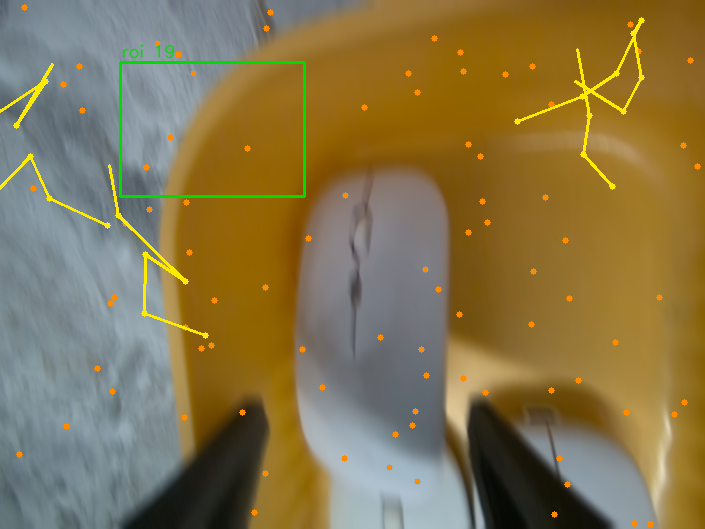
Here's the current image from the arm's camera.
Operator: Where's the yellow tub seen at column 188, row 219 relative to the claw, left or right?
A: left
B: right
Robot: A
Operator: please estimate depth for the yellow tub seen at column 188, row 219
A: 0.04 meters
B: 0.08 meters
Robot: B
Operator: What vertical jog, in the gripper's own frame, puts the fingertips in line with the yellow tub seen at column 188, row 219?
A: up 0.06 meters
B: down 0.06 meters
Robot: A
